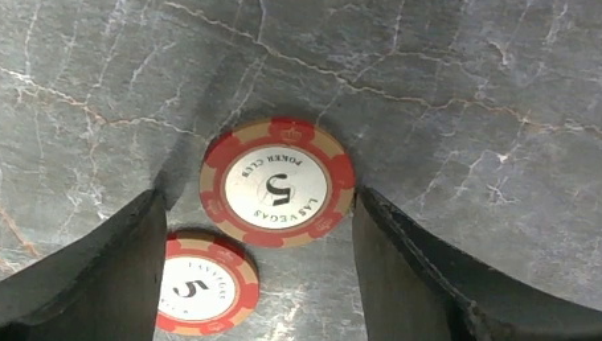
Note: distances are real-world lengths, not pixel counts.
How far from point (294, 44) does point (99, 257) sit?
0.205 ft

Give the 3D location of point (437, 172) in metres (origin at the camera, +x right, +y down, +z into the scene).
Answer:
(0.035, 0.000, 0.150)

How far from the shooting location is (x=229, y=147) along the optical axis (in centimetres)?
14.1

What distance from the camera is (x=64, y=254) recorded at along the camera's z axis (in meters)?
0.097

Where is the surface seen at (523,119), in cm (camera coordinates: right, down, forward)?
(5.4, -1.3, 14.2)

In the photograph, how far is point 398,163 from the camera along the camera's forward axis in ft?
0.485

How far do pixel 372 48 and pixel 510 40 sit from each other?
0.031 metres

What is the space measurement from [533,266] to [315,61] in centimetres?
9.2

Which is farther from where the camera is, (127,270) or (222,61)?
(222,61)

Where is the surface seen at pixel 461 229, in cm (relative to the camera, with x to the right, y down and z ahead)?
(4.4, 1.6, 16.2)

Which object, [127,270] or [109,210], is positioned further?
[109,210]

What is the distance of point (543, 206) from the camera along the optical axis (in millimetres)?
159

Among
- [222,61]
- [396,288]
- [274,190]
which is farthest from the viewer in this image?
[274,190]

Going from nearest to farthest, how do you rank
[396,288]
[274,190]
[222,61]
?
[396,288] < [222,61] < [274,190]

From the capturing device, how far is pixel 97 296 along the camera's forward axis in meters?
0.087

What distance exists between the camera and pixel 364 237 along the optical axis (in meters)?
0.134

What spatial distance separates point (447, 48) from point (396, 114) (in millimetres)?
20

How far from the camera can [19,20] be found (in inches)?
4.74

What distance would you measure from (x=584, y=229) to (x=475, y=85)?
59mm

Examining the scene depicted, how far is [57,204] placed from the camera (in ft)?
0.493

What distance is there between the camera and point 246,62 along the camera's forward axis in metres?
0.129

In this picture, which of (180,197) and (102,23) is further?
(180,197)

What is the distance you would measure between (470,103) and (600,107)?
3.2 centimetres
